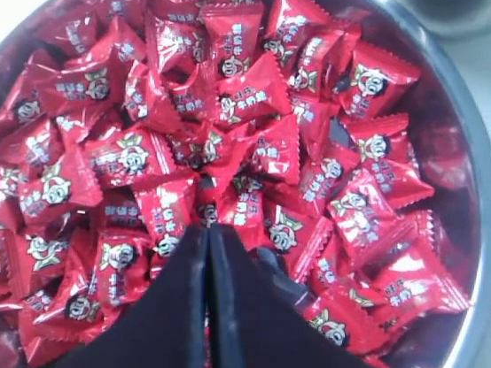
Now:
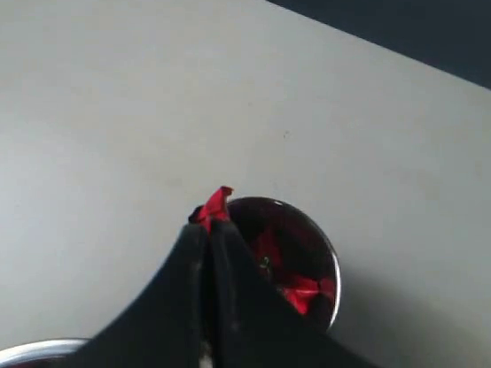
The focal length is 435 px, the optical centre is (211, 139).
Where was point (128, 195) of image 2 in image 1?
out of view
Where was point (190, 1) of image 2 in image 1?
out of view
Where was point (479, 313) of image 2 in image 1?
out of view
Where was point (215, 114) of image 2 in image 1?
out of view
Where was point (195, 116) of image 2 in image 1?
out of view
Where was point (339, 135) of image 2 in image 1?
out of view
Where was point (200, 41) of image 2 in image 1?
out of view
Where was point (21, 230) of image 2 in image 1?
out of view
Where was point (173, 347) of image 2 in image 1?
on the gripper
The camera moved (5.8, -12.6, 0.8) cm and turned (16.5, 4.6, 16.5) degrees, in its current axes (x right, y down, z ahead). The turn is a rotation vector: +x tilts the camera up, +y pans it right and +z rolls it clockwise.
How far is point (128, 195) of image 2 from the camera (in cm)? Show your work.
In image 1: out of view, so can't triangulate
Estimated depth ≈ 28.4 cm
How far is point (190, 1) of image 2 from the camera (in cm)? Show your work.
In image 1: out of view, so can't triangulate
Estimated depth ≈ 36.7 cm
